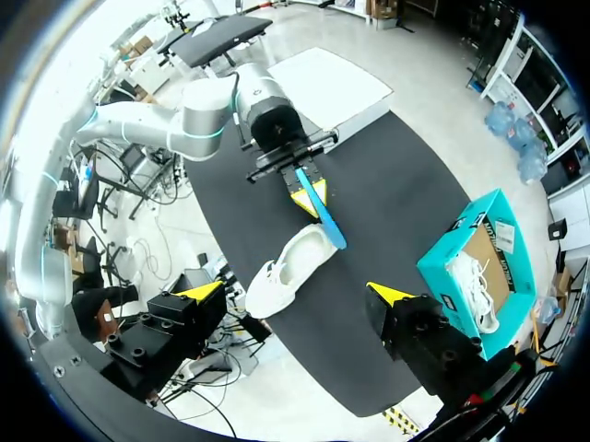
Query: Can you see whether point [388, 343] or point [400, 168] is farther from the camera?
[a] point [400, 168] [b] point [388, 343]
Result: a
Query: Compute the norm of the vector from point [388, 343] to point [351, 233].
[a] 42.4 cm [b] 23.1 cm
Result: a
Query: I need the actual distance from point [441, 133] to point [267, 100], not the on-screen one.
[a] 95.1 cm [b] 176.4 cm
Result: b
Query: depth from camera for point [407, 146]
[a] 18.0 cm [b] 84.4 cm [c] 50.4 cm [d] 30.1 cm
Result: c
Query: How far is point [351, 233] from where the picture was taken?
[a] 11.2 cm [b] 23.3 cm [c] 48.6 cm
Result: c
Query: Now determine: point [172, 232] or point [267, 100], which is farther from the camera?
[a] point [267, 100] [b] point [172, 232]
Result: b
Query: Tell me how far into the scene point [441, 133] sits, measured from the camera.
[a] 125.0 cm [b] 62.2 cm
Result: a
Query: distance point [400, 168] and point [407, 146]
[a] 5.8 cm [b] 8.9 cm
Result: b
